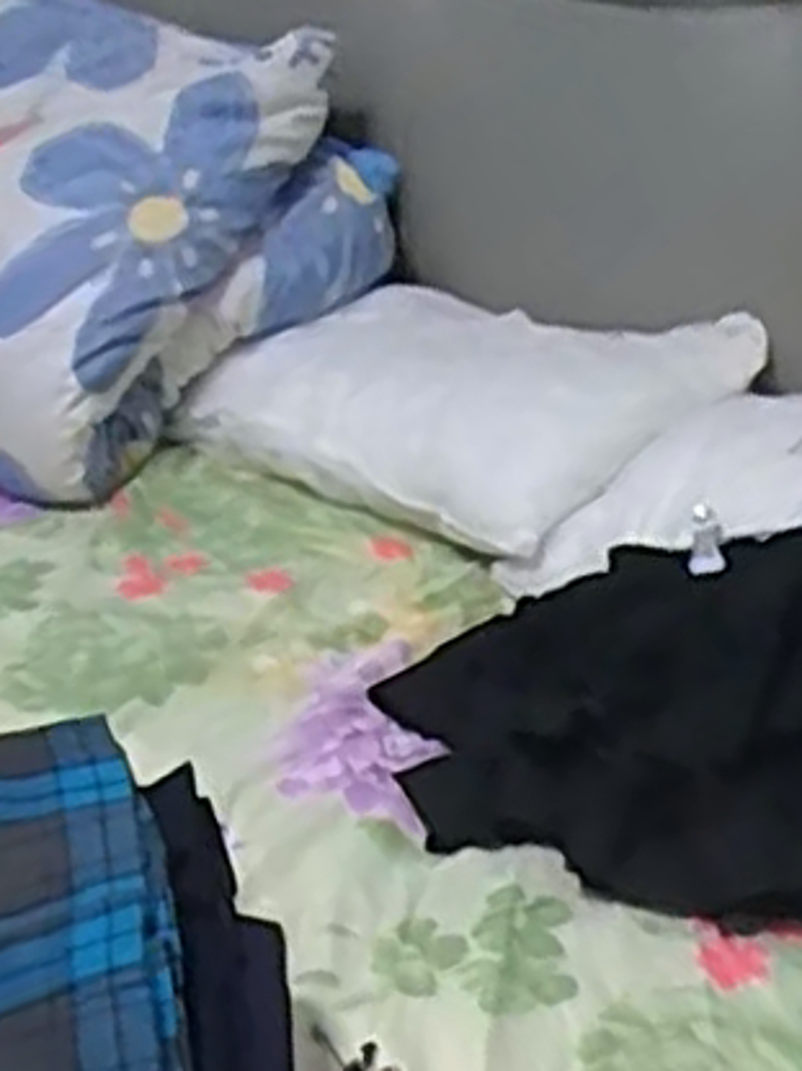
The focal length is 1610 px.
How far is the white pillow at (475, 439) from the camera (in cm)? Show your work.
Endpoints: (237, 350), (743, 395)
Physical size ≈ 42.3 cm
Size in the image = √((743 - 237)² + (395 - 350)²) = 508 px
Depth = focal length · physical size / size in the image = 1610 · 42.3 / 508 = 134.1 cm
